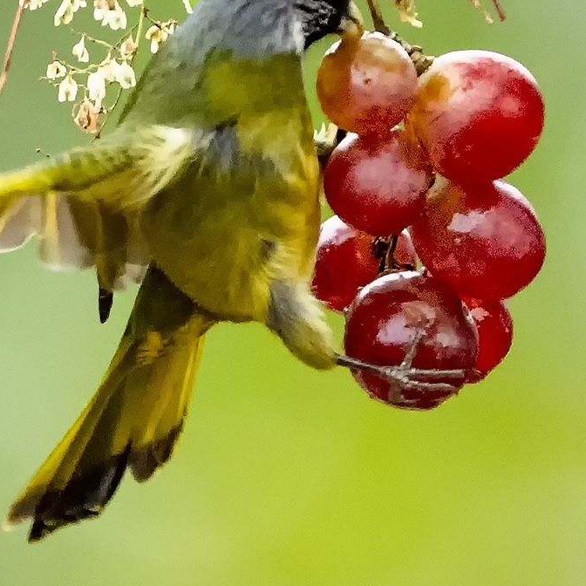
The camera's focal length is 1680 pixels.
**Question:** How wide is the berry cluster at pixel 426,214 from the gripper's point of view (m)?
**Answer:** 0.053 m

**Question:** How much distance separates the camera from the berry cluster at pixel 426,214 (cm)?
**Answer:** 44.7 cm

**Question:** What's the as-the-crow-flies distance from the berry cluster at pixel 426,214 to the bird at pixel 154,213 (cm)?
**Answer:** 8.3 cm

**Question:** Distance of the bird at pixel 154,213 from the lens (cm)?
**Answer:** 48.5 cm

